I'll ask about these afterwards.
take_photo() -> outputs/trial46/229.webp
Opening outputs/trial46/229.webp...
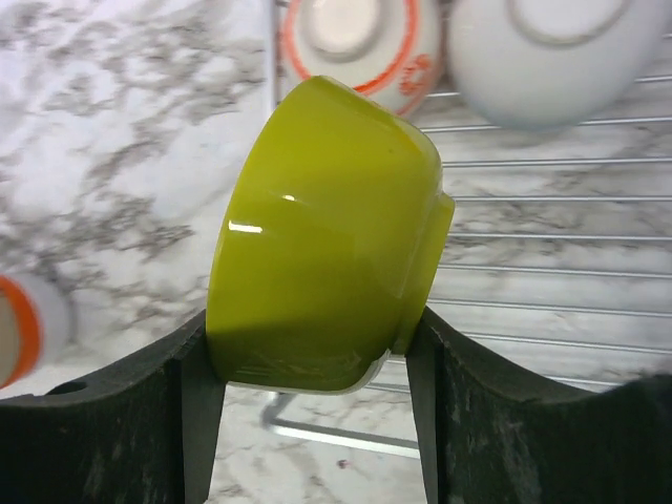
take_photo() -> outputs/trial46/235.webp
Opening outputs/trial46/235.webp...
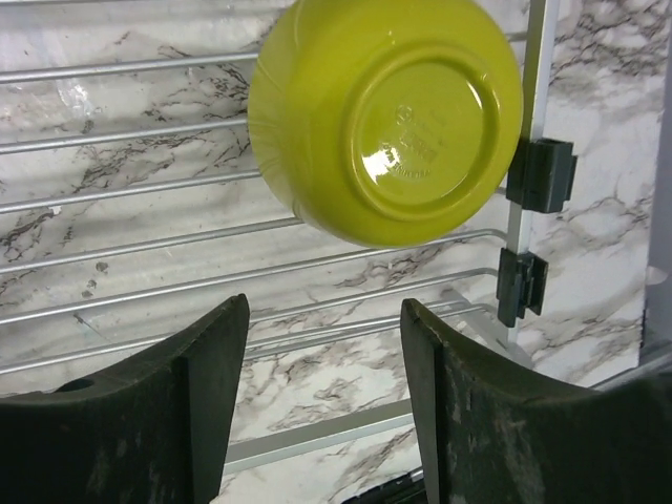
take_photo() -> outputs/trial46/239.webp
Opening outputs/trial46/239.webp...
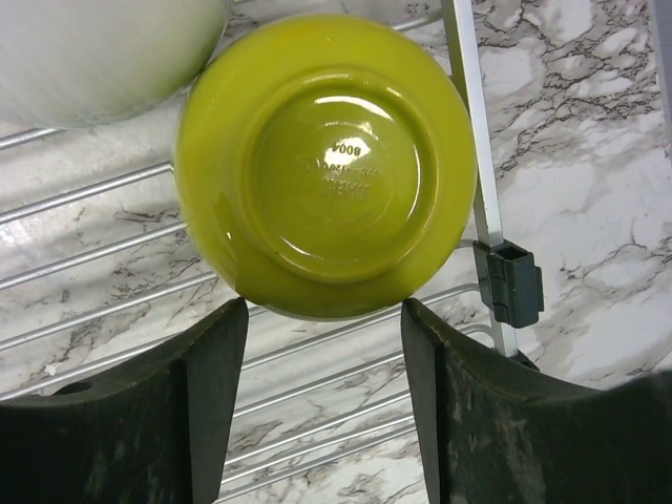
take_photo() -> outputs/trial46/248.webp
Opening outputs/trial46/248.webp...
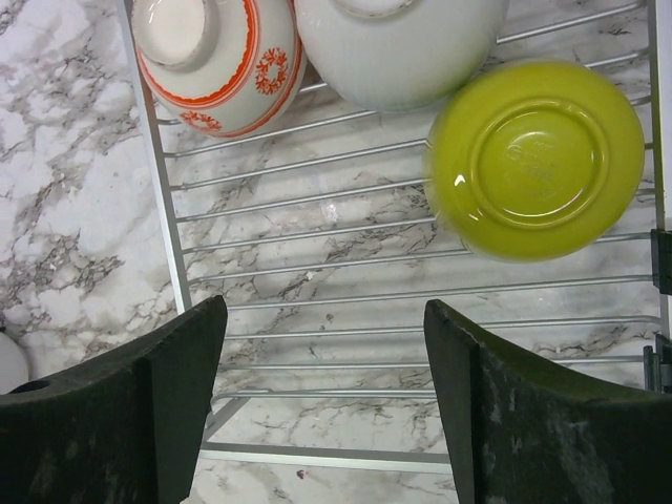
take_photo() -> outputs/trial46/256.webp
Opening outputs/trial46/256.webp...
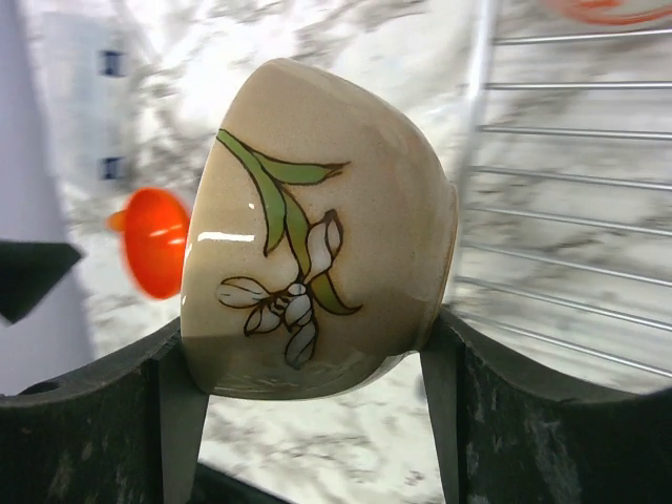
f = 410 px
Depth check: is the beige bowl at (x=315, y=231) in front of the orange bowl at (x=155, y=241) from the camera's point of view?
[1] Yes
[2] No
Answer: 1
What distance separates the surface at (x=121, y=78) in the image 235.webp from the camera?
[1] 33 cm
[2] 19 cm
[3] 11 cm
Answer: 2
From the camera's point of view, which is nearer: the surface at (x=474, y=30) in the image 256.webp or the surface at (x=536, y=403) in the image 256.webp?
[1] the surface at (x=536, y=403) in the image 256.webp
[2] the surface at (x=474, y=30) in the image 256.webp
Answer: 1
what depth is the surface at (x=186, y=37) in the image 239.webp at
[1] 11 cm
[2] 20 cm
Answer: 1
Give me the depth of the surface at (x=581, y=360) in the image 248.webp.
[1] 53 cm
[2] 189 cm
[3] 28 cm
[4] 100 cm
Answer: 3
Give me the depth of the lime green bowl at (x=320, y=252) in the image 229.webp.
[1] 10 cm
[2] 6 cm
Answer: 1
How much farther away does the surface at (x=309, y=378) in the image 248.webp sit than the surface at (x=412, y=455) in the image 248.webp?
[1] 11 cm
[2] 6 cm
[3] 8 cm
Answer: 1
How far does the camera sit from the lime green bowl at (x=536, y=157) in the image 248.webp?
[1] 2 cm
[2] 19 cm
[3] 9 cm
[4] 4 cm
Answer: 2
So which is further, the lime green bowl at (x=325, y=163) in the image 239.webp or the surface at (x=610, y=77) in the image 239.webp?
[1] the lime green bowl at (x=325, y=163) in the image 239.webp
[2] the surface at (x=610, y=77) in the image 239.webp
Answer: 2
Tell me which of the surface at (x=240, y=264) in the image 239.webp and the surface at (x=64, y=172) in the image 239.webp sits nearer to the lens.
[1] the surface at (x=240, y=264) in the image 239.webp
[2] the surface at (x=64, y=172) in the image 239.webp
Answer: 1
